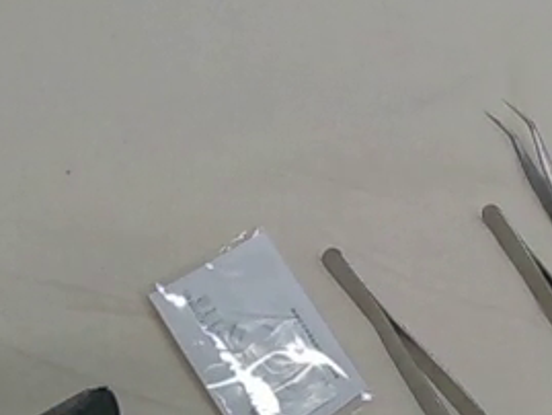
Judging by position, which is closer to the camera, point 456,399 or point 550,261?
point 456,399

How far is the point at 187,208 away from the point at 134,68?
5.3cm

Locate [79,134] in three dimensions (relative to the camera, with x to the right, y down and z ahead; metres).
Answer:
(-0.061, -0.023, 0.267)

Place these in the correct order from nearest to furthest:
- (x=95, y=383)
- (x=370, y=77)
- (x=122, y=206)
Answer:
(x=95, y=383) → (x=122, y=206) → (x=370, y=77)

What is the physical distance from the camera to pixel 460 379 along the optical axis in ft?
0.935

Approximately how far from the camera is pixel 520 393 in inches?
11.54

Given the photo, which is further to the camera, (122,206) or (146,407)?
(122,206)

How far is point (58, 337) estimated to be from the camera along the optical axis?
0.237 metres

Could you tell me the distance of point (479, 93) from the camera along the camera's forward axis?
0.351 m

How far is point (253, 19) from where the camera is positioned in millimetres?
316

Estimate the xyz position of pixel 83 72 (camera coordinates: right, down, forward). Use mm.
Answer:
(-62, -43, 277)

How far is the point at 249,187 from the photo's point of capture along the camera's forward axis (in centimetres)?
28.3

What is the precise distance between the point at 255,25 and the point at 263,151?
54mm

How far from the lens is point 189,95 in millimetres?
290

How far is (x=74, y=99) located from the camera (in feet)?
0.890

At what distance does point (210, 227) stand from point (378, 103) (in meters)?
0.095

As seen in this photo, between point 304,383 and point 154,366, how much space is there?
49 millimetres

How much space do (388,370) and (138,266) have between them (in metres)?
0.092

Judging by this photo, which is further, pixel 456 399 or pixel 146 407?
pixel 456 399

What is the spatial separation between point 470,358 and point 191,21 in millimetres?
161

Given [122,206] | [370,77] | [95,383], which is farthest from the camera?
[370,77]

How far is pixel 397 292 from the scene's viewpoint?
0.290 m

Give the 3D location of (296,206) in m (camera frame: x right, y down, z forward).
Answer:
(0.008, 0.000, 0.288)
